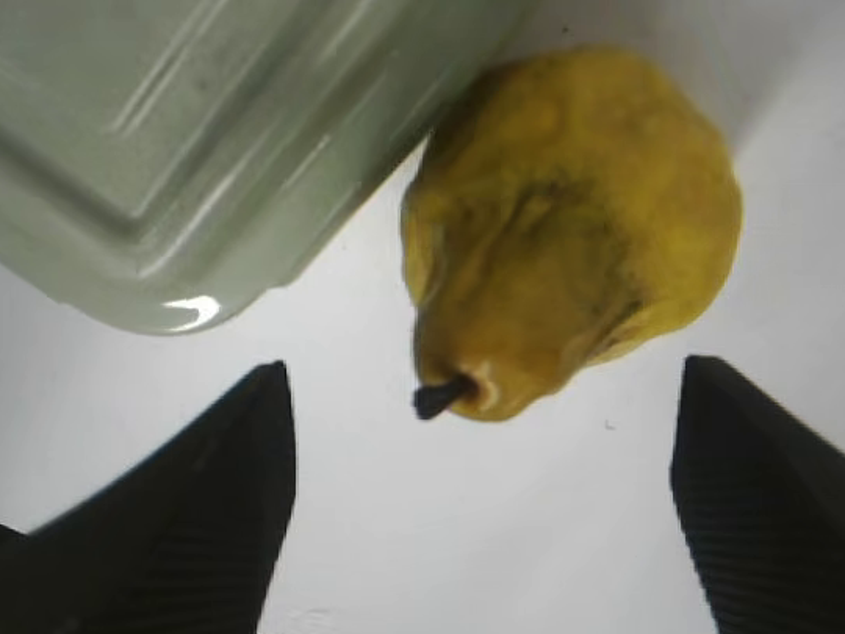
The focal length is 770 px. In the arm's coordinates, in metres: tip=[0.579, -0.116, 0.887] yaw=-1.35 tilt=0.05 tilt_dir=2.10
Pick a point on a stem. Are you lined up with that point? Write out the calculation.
Stem: pixel (440, 398)
Where the gripper would land: (484, 388)
Gap right in the picture ≈ -0.007 m
Gap up in the picture ≈ 0.000 m
Picture right, in the arm's axes = (cos(yaw), sin(yaw)) = (cos(-1.35), sin(-1.35)) = (0.219, -0.976)
Picture up, in the arm's axes = (-sin(yaw), cos(yaw)) = (0.976, 0.219)
Move = gap right × picture right + gap up × picture up = -0.007 × (0.219, -0.976) + 0.000 × (0.976, 0.219) = (-0.002, 0.007) m
Goal = tip + move = (0.579, -0.116) + (-0.002, 0.007) = (0.577, -0.109) m
Distance to move = √((-0.002)² + 0.007²) = 0.007 m
Lined up (within 0.02 m)? 0.007 < 0.02, so yes
